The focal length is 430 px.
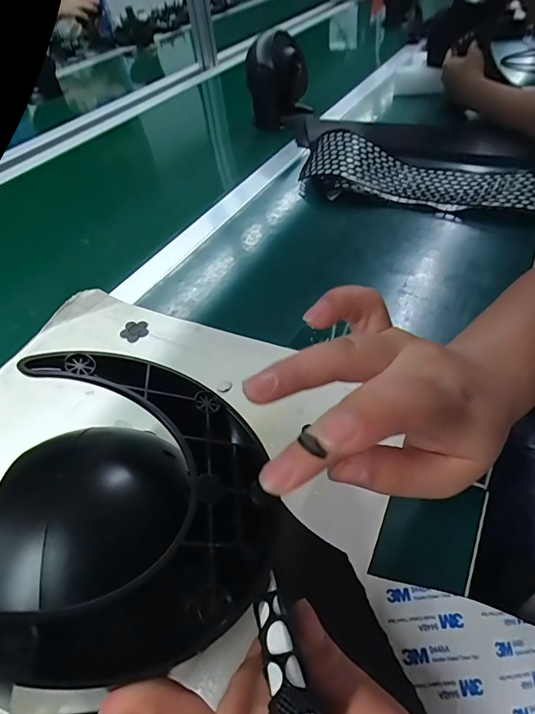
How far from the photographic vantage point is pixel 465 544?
23.4 cm

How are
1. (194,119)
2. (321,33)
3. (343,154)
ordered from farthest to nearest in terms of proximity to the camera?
(321,33) > (194,119) > (343,154)

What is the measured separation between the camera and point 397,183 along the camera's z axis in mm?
557

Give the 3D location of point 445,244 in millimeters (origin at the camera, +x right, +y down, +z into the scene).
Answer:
(191, -120, 456)

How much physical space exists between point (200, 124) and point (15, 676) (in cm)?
146.7

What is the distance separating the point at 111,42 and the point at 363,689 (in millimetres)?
2110

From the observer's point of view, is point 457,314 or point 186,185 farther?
point 186,185

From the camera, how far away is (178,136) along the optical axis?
140.9 cm

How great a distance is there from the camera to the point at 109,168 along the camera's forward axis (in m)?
1.57

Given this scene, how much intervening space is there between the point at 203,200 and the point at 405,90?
86.6 centimetres

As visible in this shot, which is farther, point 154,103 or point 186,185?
point 186,185

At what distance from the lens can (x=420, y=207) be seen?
519 mm

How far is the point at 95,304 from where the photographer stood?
43.0 cm

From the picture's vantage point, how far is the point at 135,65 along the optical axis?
147.4cm

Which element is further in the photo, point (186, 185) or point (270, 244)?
point (186, 185)

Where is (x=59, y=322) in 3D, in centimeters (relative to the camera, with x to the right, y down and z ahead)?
(-20.5, -3.4, 42.0)

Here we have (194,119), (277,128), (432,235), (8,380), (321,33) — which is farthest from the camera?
(321,33)

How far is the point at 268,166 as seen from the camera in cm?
84.3

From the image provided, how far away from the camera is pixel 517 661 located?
22.0cm

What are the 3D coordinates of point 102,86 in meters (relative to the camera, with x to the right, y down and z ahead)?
(-0.641, -1.048, 1.665)

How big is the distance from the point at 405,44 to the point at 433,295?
1.21 metres

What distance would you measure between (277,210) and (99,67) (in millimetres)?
1474

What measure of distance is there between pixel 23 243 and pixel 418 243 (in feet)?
5.22
